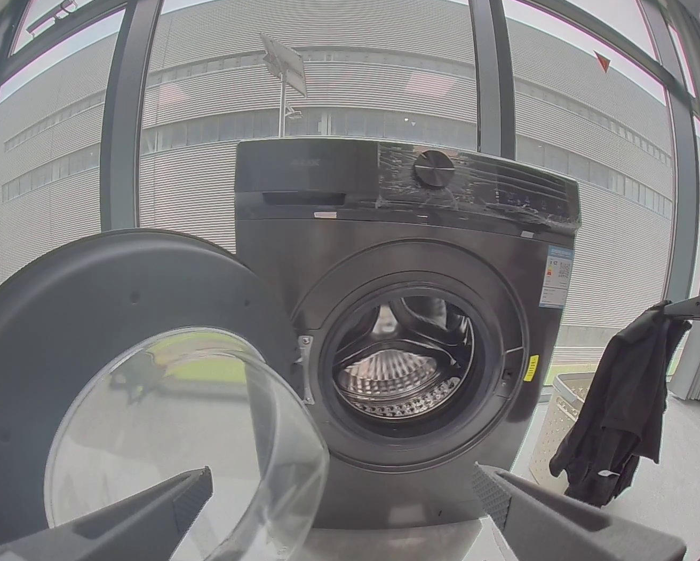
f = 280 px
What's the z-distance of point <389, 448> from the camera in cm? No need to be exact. 48 cm
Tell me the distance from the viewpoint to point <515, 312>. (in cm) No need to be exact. 45 cm
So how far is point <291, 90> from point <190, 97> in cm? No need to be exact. 44 cm
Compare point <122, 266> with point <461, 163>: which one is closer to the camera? point <122, 266>
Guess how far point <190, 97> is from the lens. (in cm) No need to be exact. 98 cm
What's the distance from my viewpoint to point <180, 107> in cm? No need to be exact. 99 cm
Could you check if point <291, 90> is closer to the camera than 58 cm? nope
